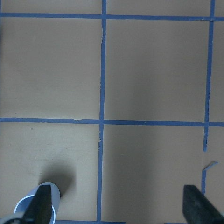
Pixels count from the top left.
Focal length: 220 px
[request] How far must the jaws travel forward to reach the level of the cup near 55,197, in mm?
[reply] Estimated 276 mm.
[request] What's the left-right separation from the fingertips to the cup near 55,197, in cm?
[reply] My estimate is 10.6 cm left.
